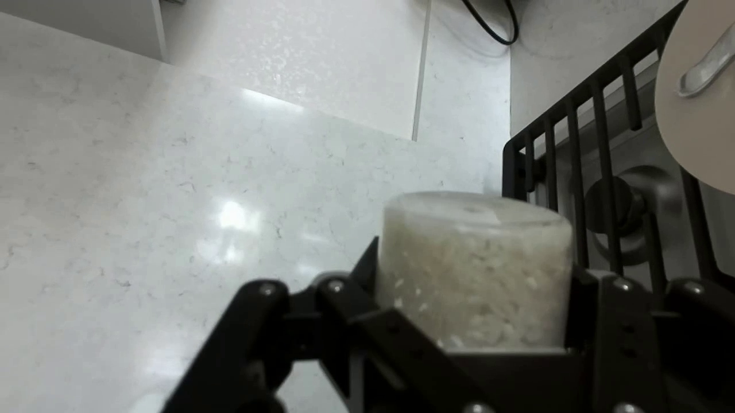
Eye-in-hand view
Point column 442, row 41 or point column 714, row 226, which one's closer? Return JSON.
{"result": "point column 714, row 226"}
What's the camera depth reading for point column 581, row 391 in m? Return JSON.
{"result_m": 0.087}
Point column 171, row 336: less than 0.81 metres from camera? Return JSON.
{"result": true}
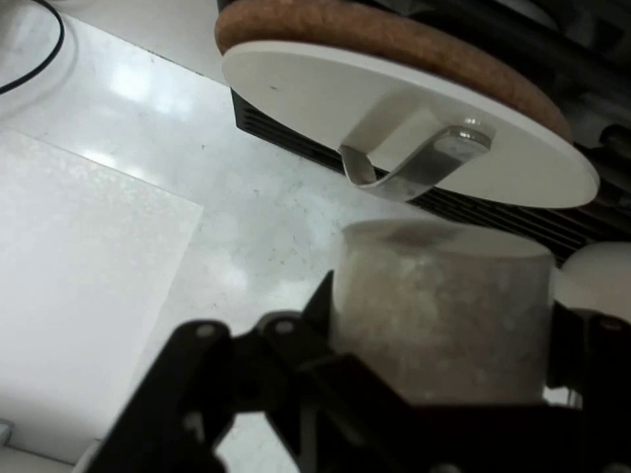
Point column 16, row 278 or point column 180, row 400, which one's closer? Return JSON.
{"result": "point column 180, row 400"}
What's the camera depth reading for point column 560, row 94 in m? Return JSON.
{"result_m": 0.177}
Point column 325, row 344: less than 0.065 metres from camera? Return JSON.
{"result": false}
